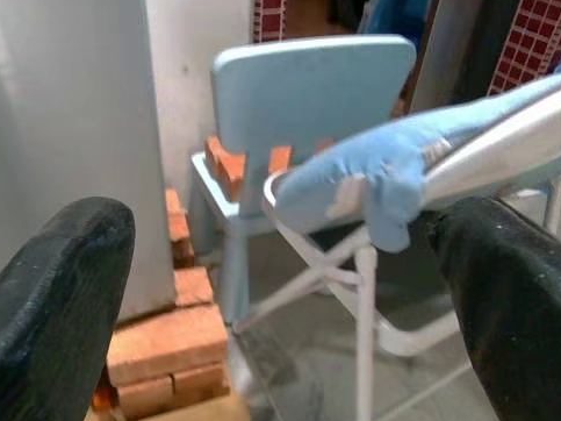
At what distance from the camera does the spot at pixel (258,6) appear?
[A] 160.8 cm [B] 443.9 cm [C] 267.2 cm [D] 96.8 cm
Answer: D
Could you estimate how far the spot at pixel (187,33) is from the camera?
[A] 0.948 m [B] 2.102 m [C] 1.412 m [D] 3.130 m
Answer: A
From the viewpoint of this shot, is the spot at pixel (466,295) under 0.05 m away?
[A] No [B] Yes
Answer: A
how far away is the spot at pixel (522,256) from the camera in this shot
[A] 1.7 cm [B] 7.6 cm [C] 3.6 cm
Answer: B
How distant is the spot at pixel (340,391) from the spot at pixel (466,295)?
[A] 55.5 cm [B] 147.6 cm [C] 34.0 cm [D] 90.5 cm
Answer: D
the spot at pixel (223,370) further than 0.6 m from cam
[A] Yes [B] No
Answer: A
